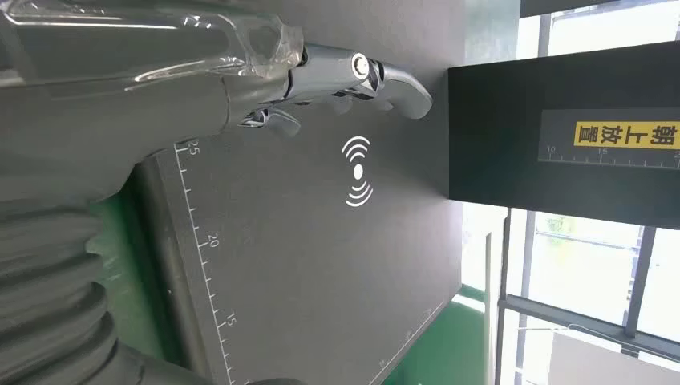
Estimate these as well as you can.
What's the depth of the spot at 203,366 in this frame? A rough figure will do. 19 centimetres
